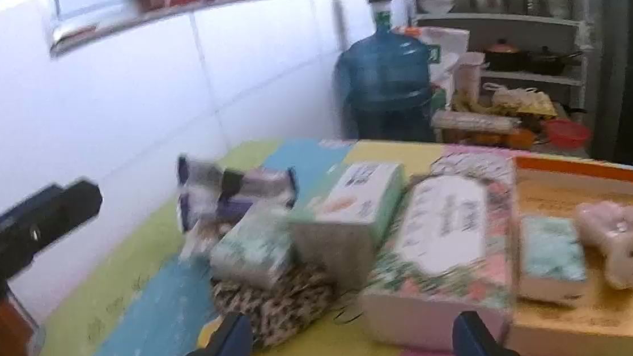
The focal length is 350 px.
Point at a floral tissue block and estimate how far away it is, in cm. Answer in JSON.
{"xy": [442, 265], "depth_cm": 19.4}
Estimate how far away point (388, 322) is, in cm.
20.4
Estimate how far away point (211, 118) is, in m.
0.550
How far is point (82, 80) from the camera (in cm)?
31.1
